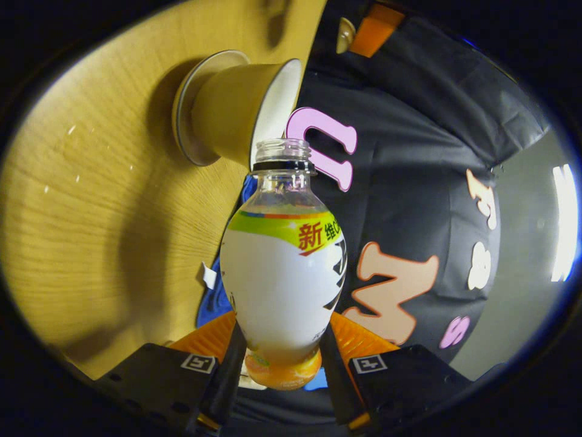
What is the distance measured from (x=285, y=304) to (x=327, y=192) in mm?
576

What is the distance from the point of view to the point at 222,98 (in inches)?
3.05

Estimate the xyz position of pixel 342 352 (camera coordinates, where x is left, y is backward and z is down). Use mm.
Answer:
(-27, -75, 79)

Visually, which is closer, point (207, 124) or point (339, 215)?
point (207, 124)

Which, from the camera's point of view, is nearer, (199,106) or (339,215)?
(199,106)

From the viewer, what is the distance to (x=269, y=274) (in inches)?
2.85

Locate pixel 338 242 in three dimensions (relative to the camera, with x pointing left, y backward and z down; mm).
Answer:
(-21, -81, 12)

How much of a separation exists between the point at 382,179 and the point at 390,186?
1.63 inches

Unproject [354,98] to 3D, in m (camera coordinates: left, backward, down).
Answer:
(-0.261, -0.608, -0.548)

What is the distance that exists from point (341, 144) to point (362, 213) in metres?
0.308

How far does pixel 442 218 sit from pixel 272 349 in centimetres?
76.7

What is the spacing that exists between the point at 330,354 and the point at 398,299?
54.5cm

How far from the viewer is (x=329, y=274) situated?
77 millimetres

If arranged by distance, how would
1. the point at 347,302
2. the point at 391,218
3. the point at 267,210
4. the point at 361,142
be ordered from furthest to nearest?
the point at 361,142
the point at 391,218
the point at 347,302
the point at 267,210

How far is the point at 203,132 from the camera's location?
3.78 inches

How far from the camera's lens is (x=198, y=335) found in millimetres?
84

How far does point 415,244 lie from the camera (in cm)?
53.9

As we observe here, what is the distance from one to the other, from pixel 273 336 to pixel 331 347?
0.033 m

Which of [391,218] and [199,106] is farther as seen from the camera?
[391,218]

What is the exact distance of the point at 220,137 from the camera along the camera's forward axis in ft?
0.306

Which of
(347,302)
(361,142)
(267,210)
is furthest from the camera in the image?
(361,142)

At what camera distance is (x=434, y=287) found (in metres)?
0.494

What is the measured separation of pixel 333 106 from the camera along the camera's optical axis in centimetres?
62.4
